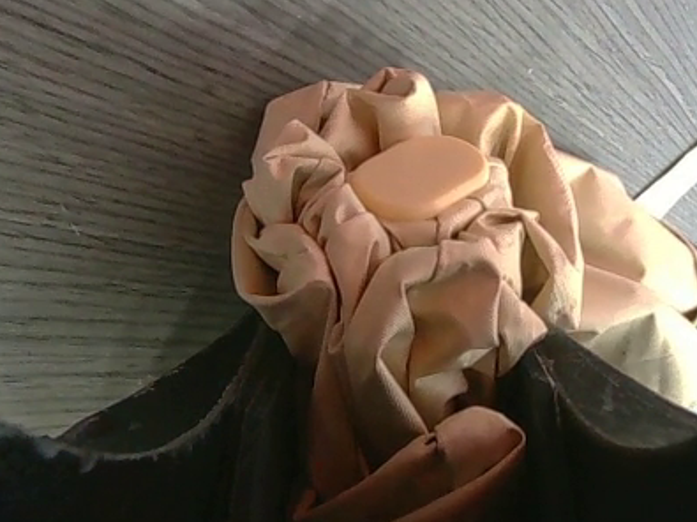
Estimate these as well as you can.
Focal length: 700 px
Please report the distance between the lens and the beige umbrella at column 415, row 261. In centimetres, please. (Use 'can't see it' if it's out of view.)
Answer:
~9.2 centimetres.
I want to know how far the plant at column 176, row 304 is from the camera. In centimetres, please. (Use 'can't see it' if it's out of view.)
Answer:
can't see it
